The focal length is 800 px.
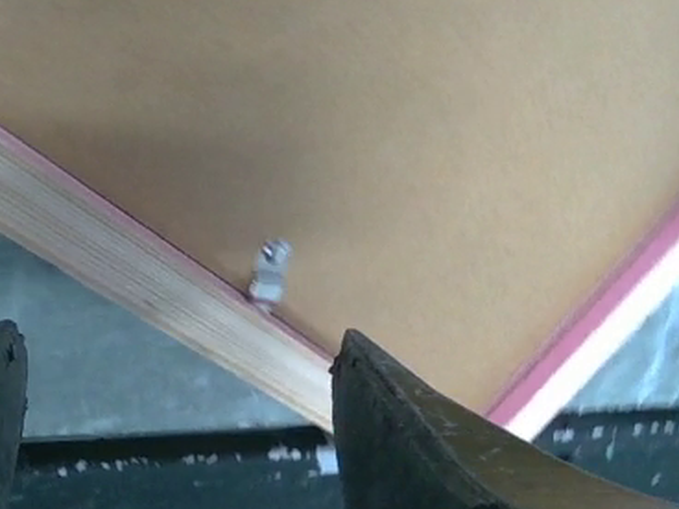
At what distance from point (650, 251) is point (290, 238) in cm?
12.5

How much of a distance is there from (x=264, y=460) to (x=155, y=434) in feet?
0.125

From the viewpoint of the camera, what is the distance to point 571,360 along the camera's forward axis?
0.839ft

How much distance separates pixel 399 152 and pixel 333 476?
11.5cm

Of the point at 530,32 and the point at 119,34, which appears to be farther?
the point at 530,32

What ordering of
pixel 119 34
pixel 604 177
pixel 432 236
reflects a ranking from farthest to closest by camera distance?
1. pixel 604 177
2. pixel 432 236
3. pixel 119 34

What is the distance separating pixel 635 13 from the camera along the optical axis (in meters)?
0.212

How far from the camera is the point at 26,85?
0.143 meters

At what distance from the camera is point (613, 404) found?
317mm

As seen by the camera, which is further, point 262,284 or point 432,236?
point 432,236

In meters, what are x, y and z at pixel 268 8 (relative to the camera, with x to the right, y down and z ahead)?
(-0.015, -0.050, 0.161)

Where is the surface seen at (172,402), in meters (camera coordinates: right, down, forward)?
(-0.045, 0.040, 0.212)

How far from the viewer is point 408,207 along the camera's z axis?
20.5 centimetres

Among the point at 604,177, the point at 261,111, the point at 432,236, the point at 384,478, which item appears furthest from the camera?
the point at 604,177

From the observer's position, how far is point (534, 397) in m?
0.255

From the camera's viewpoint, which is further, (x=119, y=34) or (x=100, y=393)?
(x=100, y=393)

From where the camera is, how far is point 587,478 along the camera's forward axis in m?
0.086

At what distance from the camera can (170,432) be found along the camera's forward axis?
21.7 cm

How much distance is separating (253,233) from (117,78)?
0.050m

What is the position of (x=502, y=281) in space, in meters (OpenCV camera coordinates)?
(0.045, 0.007, 0.236)

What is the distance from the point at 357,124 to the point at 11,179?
78mm

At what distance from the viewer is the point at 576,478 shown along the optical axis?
0.087 m

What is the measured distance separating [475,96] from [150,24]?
3.30 inches
